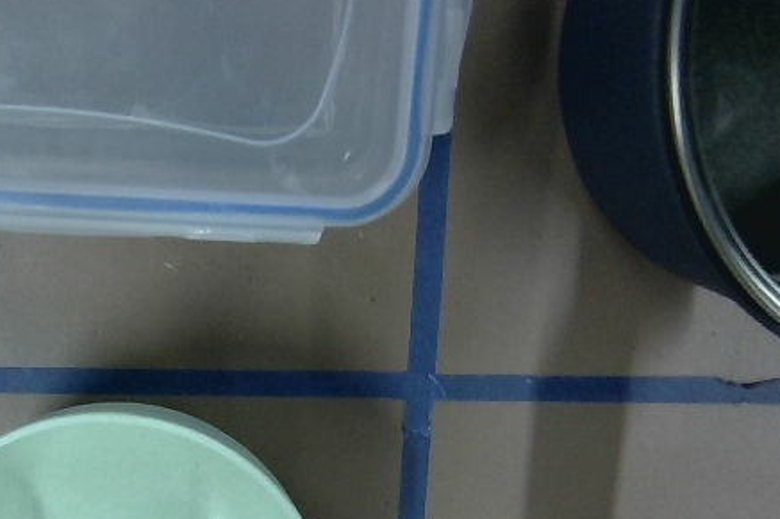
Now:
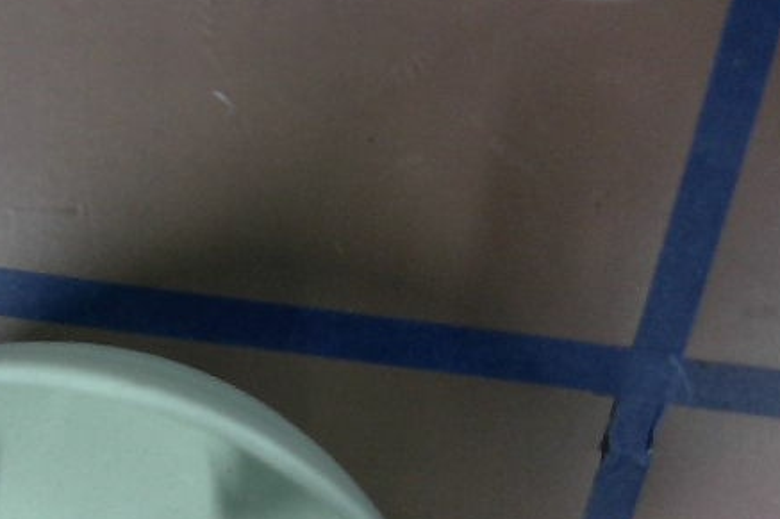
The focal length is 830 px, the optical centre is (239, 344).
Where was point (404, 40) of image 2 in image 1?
hidden
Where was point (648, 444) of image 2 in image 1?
[427, 424]
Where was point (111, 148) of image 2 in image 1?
[113, 298]
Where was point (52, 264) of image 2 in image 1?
[87, 362]
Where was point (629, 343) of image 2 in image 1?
[405, 369]
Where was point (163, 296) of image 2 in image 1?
[150, 373]
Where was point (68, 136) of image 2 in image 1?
[90, 294]
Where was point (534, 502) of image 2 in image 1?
[372, 464]
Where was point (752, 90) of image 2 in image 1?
[439, 233]
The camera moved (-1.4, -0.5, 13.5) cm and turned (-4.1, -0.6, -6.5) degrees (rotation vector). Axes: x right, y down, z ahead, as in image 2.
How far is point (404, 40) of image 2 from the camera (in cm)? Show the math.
In image 1: hidden, so can't triangulate
Depth by eye ≈ 14.7 cm
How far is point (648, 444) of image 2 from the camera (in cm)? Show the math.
In image 1: (427, 424)
Lens distortion: small
With the camera's turn undone = (427, 424) rotated by (4.1, 0.6, 6.5) degrees = (428, 386)
Parallax in x = 428 − 648 = -220 px
Pixels from centre = 428 − 239 = 189 px
Depth = (focal length × move right − pixels from centre × move ahead) ÷ parallax = (830 × (-1.4) − 189 × 13.5) ÷ (-220) = (-1162 − 2551.5) ÷ (-220) = -3713.5 ÷ (-220) = 16.9 cm
